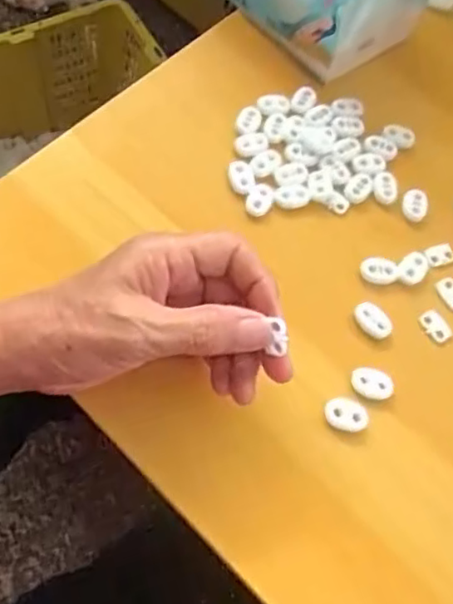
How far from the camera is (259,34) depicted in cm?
43.0

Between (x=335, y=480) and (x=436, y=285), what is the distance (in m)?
0.133

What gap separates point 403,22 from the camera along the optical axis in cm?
44.8

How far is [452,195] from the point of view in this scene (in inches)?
16.76

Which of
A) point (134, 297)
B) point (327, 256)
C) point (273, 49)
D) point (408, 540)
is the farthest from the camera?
point (273, 49)

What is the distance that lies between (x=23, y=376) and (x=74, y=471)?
56.0 centimetres

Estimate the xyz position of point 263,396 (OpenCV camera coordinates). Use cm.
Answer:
(1.9, 4.9, 34.9)

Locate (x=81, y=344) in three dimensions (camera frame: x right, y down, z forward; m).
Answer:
(-0.064, 0.018, 0.280)

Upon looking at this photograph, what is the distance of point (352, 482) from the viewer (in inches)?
13.76

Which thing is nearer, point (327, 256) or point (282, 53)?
point (327, 256)

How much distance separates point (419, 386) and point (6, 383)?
0.735 ft

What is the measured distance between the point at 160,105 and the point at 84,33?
49.0 centimetres

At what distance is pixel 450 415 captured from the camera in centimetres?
37.0

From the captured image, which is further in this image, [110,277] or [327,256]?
[327,256]

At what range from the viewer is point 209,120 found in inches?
15.65

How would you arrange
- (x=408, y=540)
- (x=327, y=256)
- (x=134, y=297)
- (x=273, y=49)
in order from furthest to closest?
(x=273, y=49)
(x=327, y=256)
(x=408, y=540)
(x=134, y=297)

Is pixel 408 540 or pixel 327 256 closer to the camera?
pixel 408 540

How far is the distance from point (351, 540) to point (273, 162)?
8.63 inches

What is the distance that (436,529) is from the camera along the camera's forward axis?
0.348m

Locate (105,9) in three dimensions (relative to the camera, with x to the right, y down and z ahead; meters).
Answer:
(-0.157, -0.381, 0.773)

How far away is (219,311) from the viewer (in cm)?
29.5

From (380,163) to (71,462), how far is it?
0.582 metres

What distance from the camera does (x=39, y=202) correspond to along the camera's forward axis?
379 millimetres
